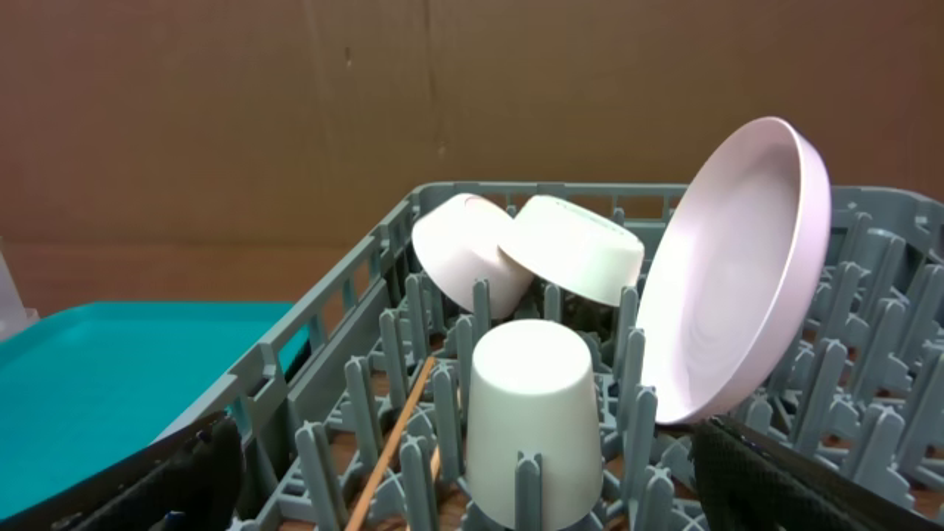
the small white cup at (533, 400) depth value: 0.202 meters
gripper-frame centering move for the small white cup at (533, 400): 0.027 meters right / 0.065 meters down
